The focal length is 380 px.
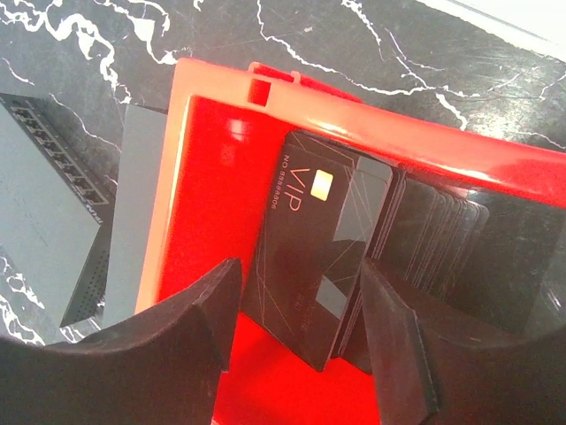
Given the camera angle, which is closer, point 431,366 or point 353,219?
point 431,366

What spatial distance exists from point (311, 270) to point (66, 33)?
25.9cm

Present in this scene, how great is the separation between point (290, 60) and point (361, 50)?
0.120 feet

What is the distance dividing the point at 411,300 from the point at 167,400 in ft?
0.192

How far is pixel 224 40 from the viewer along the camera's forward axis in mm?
209

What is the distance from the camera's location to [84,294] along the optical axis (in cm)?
27.8

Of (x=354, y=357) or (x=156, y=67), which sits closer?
(x=354, y=357)

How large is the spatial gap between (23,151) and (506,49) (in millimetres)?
308

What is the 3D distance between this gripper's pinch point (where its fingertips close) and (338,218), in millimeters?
24

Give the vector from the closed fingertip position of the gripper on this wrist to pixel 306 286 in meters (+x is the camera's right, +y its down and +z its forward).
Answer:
(0.003, 0.011, 0.014)

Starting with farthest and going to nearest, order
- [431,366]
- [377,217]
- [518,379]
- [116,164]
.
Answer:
[116,164], [377,217], [431,366], [518,379]

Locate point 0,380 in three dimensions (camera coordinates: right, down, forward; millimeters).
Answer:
(-27, 16, 37)

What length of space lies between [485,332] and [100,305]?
293 mm

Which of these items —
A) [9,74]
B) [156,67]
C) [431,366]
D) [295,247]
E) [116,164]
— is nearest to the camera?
[431,366]

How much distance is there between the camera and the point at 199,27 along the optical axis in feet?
0.713

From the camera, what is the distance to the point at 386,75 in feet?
0.536

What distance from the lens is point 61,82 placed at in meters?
0.294

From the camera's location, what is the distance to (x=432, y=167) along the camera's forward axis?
0.083 metres

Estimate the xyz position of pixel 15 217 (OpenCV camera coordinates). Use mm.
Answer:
(-203, 4, 301)

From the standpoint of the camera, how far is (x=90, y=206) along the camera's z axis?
254mm

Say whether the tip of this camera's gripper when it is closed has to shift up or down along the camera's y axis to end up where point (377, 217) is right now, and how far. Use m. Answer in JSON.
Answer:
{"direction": "up", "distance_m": 0.019}

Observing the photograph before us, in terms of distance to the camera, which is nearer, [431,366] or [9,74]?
[431,366]

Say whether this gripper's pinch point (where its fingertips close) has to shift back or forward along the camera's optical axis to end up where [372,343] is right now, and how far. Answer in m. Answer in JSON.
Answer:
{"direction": "back", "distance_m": 0.030}

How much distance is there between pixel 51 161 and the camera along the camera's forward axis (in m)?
0.271

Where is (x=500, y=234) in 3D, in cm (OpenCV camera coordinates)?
(8.4, 0.8, 14.2)

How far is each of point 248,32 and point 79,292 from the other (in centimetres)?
20.7

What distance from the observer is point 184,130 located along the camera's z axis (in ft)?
0.405
